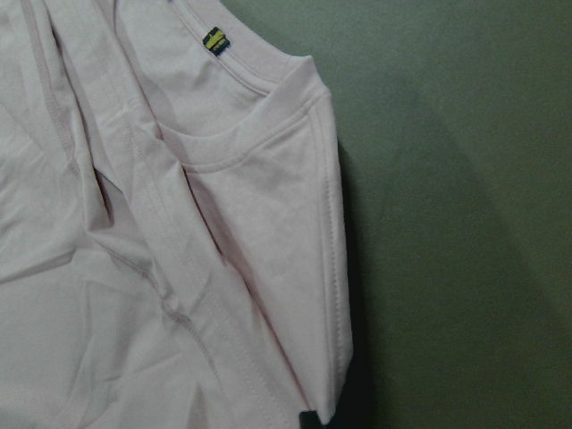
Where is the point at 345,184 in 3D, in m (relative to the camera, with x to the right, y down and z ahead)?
(0.031, -0.015, 0.220)

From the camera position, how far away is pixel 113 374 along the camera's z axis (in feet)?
0.79

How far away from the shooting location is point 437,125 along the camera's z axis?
21.0 cm

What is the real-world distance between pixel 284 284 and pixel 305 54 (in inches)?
4.99

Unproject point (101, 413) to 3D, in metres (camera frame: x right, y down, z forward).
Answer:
(-0.108, 0.116, 0.239)

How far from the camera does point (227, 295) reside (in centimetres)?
21.0

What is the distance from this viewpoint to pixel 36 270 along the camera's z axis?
26.2cm

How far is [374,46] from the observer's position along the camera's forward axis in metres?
0.22

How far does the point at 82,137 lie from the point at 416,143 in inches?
7.80

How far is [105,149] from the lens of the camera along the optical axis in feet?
0.81

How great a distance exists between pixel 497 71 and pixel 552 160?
0.05 m

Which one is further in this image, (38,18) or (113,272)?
(38,18)

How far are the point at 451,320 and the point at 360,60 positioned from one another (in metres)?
0.14

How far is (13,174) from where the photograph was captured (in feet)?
0.88

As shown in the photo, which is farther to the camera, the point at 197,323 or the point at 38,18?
the point at 38,18

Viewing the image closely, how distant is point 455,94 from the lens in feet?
0.69

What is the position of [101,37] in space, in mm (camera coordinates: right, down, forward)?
(-118, -112, 261)

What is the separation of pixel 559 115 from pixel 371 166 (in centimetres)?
9.1

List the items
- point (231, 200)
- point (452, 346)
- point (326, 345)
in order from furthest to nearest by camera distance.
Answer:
point (231, 200) > point (452, 346) > point (326, 345)

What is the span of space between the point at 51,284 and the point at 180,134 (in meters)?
0.13

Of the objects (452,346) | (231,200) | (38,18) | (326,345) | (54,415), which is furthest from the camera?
(38,18)

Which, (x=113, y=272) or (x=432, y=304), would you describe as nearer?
(x=432, y=304)

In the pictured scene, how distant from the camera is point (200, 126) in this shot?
0.786 feet
